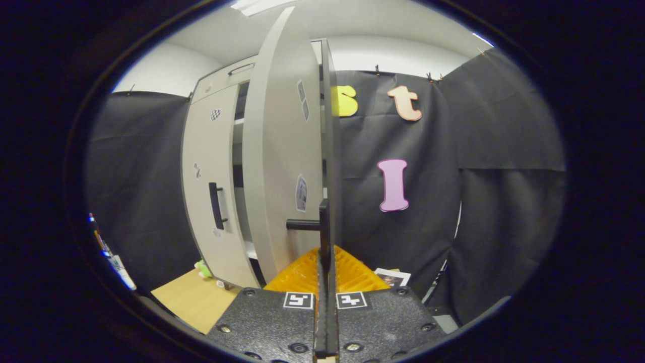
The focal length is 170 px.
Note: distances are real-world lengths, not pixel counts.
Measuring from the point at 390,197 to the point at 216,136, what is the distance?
83.1 cm

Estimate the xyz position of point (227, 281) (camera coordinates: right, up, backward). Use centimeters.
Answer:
(-38.9, -44.0, -45.5)

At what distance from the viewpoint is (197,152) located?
15.04 inches

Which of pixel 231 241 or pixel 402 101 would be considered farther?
pixel 402 101

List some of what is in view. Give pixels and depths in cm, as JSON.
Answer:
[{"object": "small green plush toy", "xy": [204, 269], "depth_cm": 56.3}, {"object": "photo card", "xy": [391, 277], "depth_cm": 55.4}]

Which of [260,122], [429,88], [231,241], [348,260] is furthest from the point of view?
[429,88]

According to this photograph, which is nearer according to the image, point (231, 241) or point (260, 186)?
point (260, 186)

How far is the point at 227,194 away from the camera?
38.2 centimetres

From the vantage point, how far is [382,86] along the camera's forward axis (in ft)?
2.606

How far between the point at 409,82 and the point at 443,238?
3.907 feet

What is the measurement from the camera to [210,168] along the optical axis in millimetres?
380

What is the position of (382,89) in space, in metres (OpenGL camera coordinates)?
(0.367, 0.681, -0.795)

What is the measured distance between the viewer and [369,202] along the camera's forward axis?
33.38 inches

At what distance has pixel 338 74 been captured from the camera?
0.812 meters

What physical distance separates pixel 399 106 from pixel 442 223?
0.857 meters

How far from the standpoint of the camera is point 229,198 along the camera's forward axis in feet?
1.255

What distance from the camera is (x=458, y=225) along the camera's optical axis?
0.741 metres

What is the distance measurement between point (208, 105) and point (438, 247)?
4.742 feet
